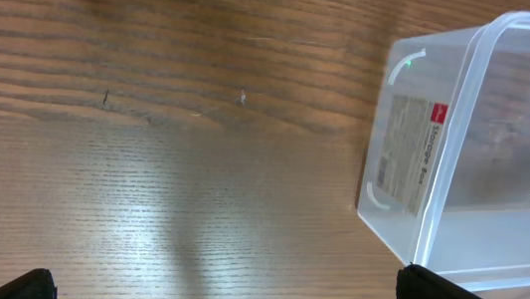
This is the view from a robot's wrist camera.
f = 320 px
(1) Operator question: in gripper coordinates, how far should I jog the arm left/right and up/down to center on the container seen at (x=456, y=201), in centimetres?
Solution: right 23.6 / down 11.0
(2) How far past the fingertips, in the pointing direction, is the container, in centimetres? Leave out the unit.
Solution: 22.4
